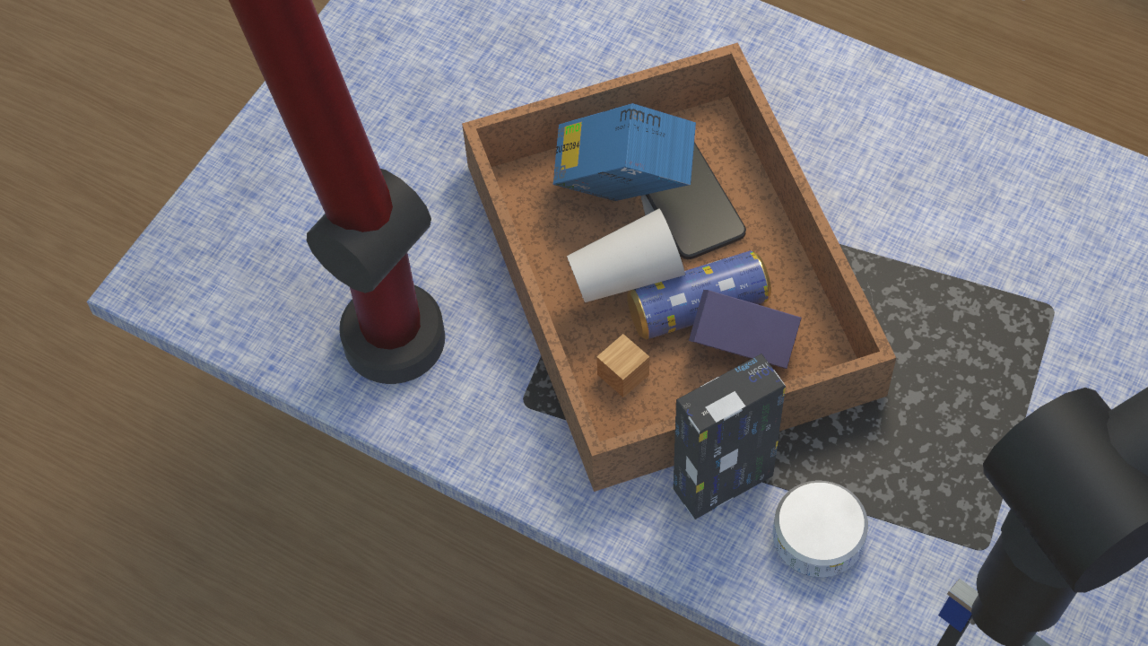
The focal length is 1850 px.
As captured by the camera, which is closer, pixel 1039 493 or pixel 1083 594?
pixel 1039 493

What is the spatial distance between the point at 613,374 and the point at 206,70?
5.086 ft

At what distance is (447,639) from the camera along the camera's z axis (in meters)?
2.563

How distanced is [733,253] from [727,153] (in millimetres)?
124

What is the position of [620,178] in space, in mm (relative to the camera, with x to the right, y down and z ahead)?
(45, -142, 1806)

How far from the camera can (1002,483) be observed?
1331 mm

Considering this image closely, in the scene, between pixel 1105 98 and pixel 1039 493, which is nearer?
pixel 1039 493

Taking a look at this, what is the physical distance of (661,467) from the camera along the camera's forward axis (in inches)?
68.75

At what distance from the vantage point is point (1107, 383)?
178.3 cm

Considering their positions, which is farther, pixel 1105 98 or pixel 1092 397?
pixel 1105 98

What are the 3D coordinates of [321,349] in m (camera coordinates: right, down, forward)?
(-0.250, 0.026, 1.830)

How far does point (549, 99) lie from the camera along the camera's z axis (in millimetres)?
1885

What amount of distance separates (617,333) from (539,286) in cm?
9.6

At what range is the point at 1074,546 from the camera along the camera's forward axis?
1.283 meters

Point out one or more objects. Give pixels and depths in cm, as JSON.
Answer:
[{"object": "box", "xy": [727, 435], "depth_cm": 160.7}, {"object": "cube", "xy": [622, 365], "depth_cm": 176.4}]

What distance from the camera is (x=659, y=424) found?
66.53 inches

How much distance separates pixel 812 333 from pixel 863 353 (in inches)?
2.48

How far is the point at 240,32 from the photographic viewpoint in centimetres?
313.0
